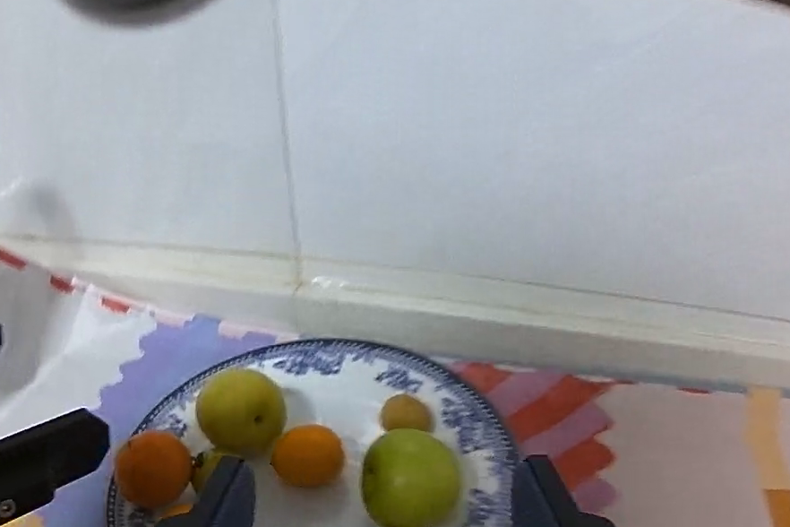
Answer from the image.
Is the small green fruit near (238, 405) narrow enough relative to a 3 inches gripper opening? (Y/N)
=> Y
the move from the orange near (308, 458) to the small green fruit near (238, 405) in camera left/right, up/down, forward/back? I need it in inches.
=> 1.4 inches left, 1.0 inches up, 0.3 inches forward
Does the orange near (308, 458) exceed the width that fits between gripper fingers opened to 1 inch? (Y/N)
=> Y
